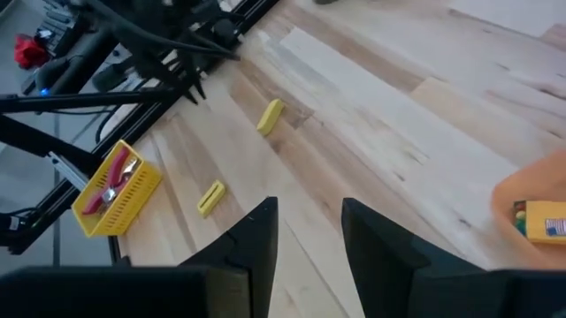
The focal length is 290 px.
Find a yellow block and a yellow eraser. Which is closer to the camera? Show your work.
Yellow block: pixel (545, 211), depth ~ 23.6 cm
Yellow eraser: pixel (213, 195), depth ~ 43.1 cm
Depths: 23.6 < 43.1
Closer: yellow block
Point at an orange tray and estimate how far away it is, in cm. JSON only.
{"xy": [537, 182], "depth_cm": 23.6}
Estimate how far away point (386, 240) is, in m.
0.070
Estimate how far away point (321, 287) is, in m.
0.311
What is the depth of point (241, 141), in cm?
46.8
